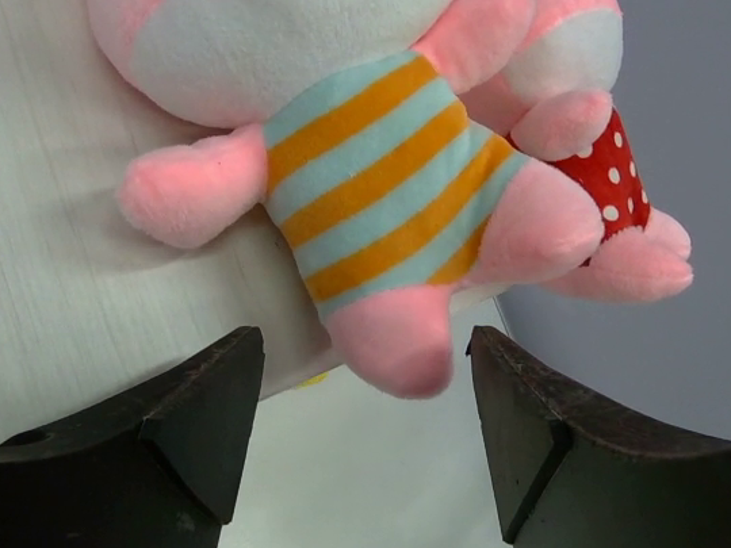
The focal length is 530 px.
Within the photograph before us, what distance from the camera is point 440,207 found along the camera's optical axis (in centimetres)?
15.3

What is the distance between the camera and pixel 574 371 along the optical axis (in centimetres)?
80.7

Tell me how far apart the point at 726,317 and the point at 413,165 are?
2.193 ft

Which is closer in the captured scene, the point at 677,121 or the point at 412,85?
the point at 412,85

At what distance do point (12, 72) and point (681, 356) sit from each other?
77.2 cm

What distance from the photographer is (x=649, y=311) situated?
2.334ft

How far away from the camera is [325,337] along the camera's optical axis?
190 millimetres

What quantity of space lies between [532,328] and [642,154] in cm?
31.0

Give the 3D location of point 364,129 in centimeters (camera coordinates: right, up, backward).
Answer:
(0.0, 4.1, -14.9)

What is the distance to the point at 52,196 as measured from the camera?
0.147 m

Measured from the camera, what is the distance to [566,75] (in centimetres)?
21.9

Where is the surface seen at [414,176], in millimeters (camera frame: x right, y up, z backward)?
(14, 28, -151)

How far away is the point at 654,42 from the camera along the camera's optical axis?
2.116 ft

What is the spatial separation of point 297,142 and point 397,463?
0.539m

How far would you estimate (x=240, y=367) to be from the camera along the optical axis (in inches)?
5.01

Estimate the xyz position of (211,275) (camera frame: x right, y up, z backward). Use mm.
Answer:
(-49, 0, -170)

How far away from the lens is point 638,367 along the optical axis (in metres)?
0.736

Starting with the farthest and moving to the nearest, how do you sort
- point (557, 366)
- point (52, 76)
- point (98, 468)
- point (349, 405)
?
point (557, 366) > point (349, 405) > point (52, 76) > point (98, 468)

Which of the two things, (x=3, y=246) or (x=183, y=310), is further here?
(x=183, y=310)

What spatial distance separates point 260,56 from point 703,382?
74.3cm

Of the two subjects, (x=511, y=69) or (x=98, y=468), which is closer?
(x=98, y=468)

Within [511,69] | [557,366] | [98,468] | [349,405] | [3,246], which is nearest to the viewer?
[98,468]

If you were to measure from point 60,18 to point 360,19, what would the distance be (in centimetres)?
9.5
